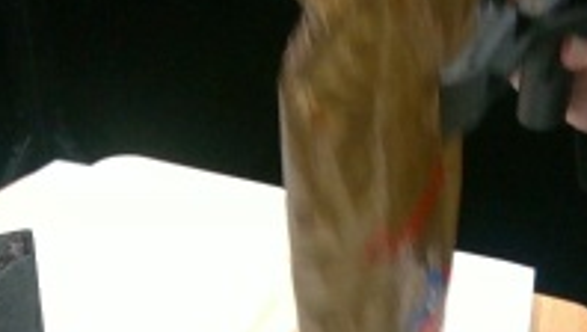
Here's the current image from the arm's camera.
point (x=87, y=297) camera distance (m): 0.43
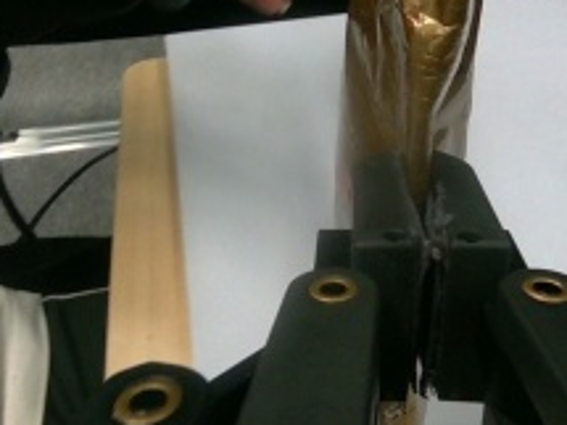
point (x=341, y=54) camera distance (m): 0.55
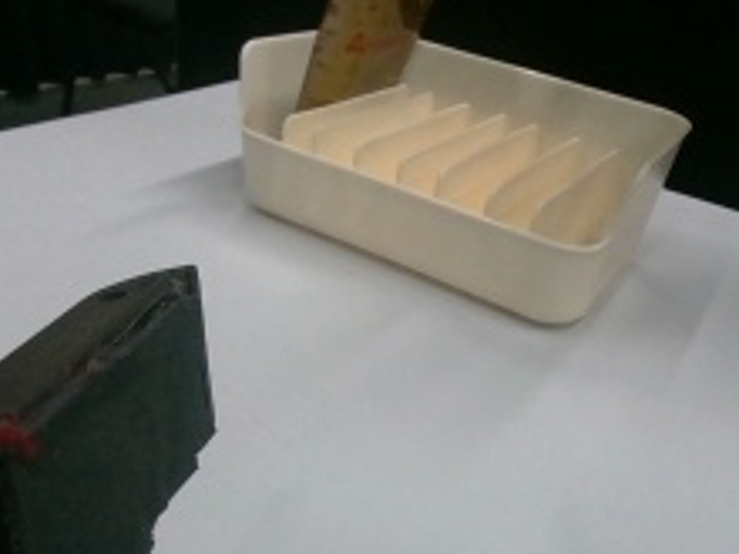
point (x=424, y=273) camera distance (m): 0.39
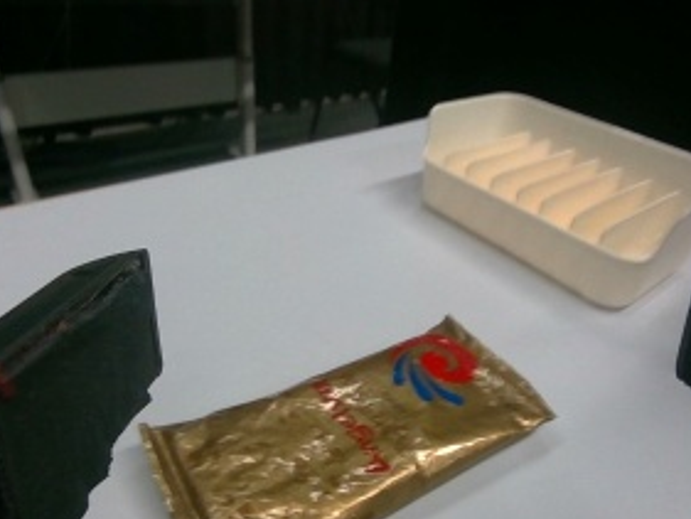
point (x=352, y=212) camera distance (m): 0.50
